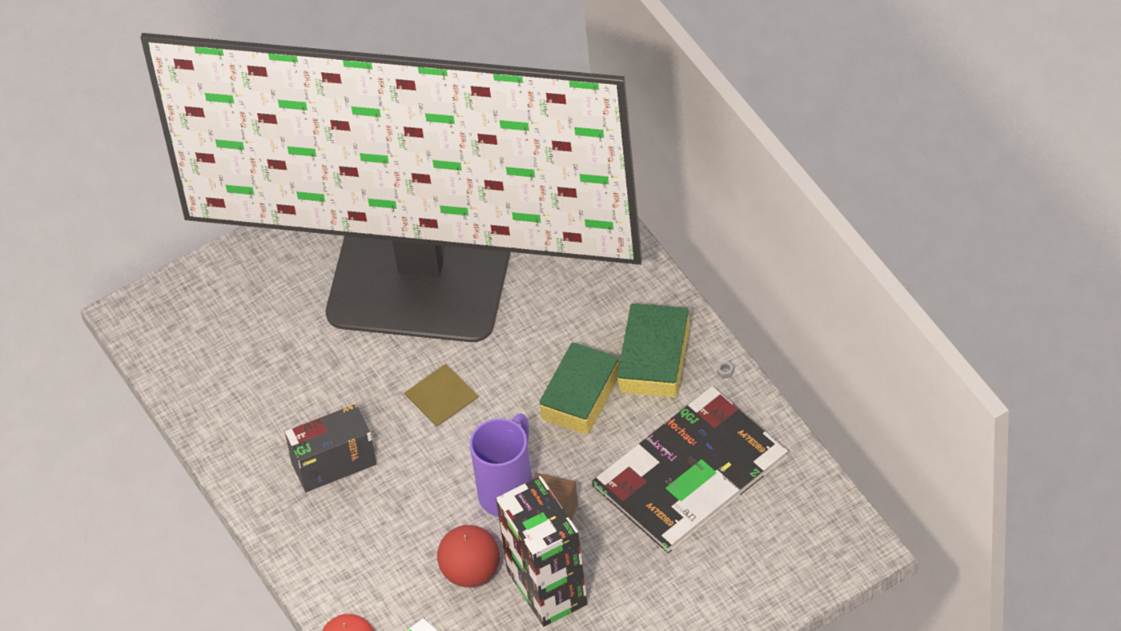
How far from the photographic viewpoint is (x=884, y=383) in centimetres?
513.4

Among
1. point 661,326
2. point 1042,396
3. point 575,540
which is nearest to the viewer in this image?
point 575,540

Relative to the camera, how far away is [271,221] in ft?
17.219

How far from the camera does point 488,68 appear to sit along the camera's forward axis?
193.54 inches

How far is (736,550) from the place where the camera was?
503.7 centimetres

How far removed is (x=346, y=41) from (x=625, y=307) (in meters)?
1.562

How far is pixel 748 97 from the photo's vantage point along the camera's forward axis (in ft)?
21.559

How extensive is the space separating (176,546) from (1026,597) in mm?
1264

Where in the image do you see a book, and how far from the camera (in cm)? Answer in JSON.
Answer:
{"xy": [689, 469], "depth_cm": 509.6}

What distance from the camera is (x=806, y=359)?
17.583 ft

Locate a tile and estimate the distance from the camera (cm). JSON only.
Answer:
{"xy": [441, 395], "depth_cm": 520.2}

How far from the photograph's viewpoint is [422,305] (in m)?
5.278

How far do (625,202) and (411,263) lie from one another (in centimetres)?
34.9

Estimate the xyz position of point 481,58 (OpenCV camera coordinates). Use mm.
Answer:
(-128, -417, 6659)

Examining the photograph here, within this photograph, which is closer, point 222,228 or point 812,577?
point 812,577

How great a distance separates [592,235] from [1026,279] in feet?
4.436

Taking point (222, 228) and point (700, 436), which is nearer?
point (700, 436)

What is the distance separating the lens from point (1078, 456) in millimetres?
6124

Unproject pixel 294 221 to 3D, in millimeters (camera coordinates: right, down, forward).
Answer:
(-339, -120, 5240)
